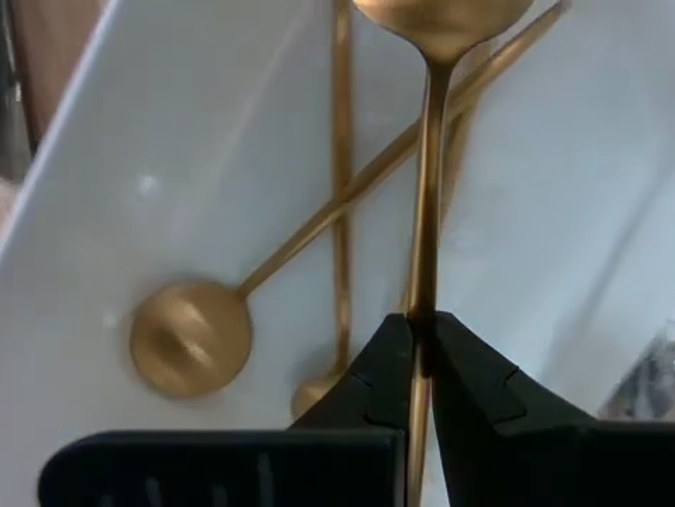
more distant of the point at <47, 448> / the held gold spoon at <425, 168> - The point at <47, 448>.
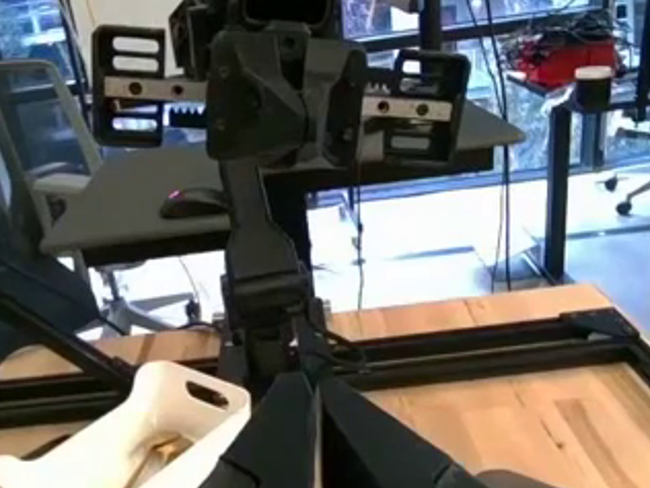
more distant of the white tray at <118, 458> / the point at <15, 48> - The point at <15, 48>.
